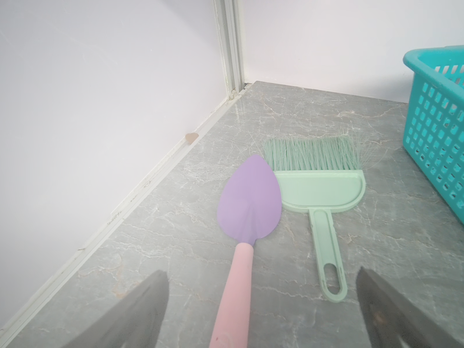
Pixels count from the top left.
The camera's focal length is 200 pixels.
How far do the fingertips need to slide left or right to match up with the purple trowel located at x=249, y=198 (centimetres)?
Left by 1.0 cm
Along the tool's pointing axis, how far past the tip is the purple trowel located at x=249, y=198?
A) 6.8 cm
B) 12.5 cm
B
